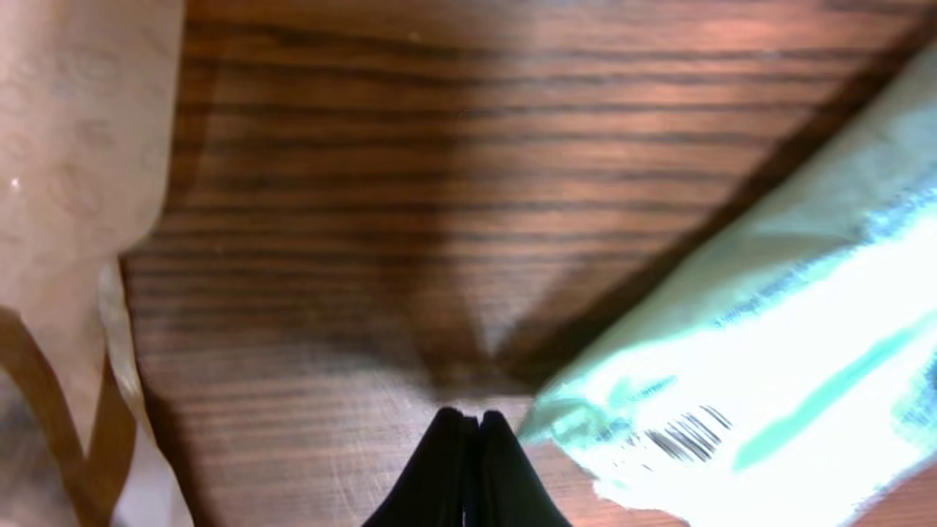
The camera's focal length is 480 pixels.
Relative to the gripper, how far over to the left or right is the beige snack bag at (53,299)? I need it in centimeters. Left: 6.2 centimeters.
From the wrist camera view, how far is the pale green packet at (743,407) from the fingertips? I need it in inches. 2.0 inches.
